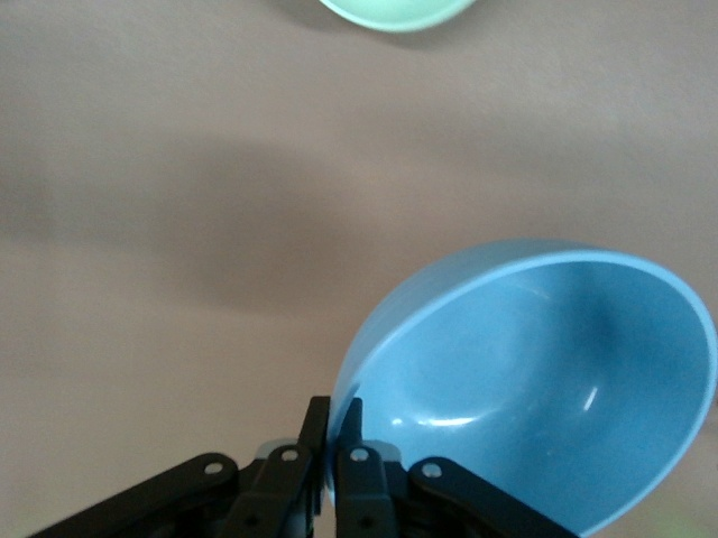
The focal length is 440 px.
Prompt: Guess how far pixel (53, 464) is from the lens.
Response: 44.0 centimeters

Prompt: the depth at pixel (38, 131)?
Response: 30.6 centimeters

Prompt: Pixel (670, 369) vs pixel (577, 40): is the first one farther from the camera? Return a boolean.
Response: False

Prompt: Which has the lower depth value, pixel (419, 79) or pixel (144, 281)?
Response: Pixel (419, 79)

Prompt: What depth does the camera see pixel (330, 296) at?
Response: 38.0 centimeters

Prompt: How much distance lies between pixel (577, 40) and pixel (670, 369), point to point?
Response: 25.7 centimeters

